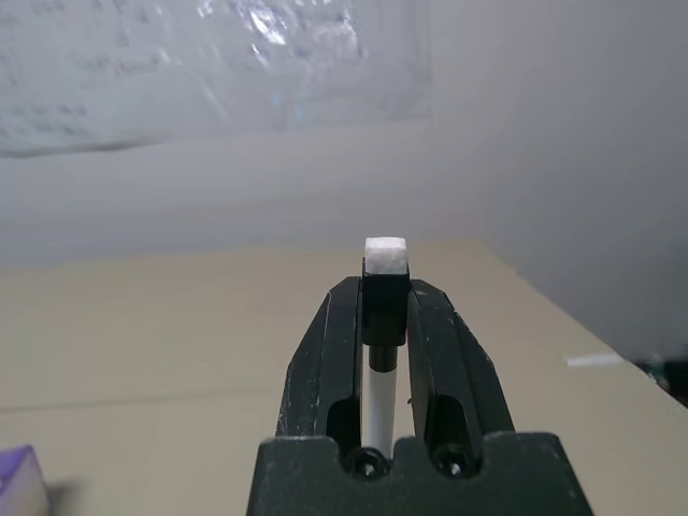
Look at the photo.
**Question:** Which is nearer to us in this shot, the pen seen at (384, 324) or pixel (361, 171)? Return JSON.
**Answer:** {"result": "pen seen at (384, 324)"}

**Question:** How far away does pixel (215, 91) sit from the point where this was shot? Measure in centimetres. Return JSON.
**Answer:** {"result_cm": 129.0}

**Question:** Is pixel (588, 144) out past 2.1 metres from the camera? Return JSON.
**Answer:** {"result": false}

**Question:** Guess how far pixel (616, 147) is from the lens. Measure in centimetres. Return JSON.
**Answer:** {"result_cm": 136.4}

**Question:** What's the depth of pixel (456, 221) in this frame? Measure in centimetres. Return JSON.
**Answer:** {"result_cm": 142.2}

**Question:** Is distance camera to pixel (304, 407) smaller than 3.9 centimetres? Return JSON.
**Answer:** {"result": false}

